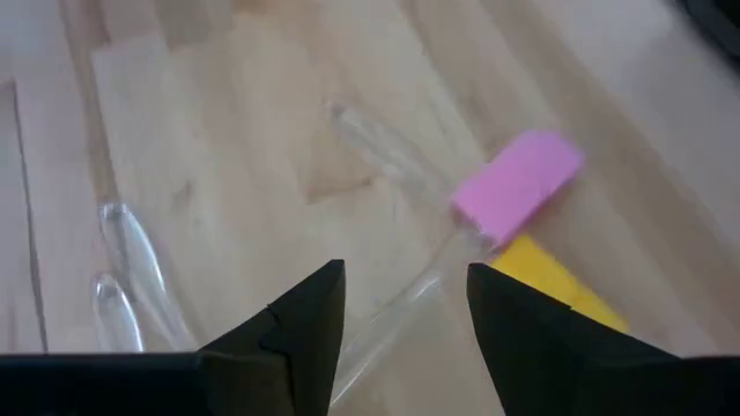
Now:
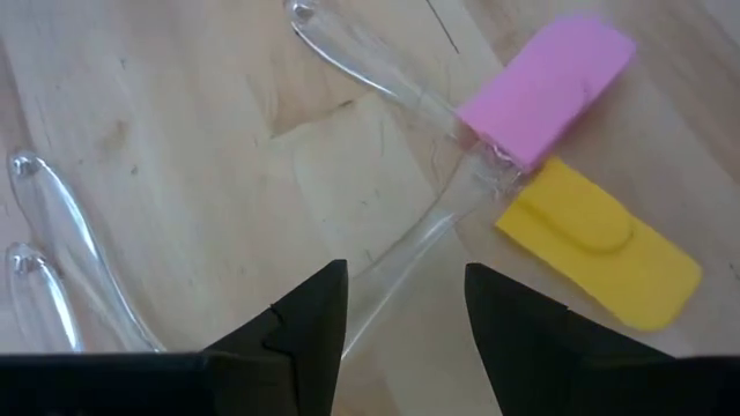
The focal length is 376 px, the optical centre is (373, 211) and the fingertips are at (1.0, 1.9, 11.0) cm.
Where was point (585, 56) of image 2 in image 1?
[546, 162]
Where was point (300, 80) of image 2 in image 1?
[332, 161]
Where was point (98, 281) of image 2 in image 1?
[161, 306]
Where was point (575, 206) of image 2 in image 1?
[536, 273]
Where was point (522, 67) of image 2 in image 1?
[501, 165]
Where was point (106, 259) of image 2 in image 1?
[169, 289]
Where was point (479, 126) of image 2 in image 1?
[467, 208]
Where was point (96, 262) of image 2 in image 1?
[161, 291]
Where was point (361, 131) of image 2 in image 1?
[377, 204]
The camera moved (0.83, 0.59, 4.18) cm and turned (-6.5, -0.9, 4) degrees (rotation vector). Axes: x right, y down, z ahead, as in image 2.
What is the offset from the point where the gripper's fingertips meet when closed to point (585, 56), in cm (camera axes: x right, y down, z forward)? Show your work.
Same point in image 1: (546, 162)
Lens distortion: small
Without the rotation = (546, 162) rotated by (6.5, 0.9, -4) degrees = (552, 105)
Shift in y = 105 - 56 = 49 px
Pixels from centre = 105 - 211 = -106 px
Depth = (focal length * move down - pixels from centre * move ahead) / shift = (376 * 0.59 - (-106) * 4.18) / 49 = (221.84 - (-443.08)) / 49 = 664.92 / 49 = 13.6 cm
Right of the camera ≈ 7.8 cm
Down from the camera ≈ -5.7 cm
Offset = (right, down, depth) - fingertips = (7.8, -5.7, 13.6) - (1.0, 1.9, 11.0) = (6.8, -7.6, 2.6) cm
Between the fingers? no
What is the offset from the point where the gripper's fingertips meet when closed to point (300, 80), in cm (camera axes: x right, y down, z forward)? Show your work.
Same point in image 1: (332, 161)
Lens distortion: small
Without the rotation = (332, 161) rotated by (6.5, 0.9, -4) degrees = (332, 120)
Shift in y = 120 - 80 = 40 px
Pixels from centre = 120 - 211 = -91 px
Depth = (focal length * move down - pixels from centre * move ahead) / shift = (376 * 0.59 - (-91) * 4.18) / 40 = (221.84 - (-380.38)) / 40 = 602.22 / 40 = 15.1 cm
Right of the camera = (x - centre x) * depth / focal length = (300 - 373) * 15.1 / 376 = -2.9 cm
Down from the camera = (y - centre y) * depth / focal length = (80 - 211) * 15.1 / 376 = -5.3 cm
Offset = (right, down, depth) - fingertips = (-2.9, -5.3, 15.1) - (1.0, 1.9, 11.0) = (-3.9, -7.2, 4.1) cm
Between the fingers? no
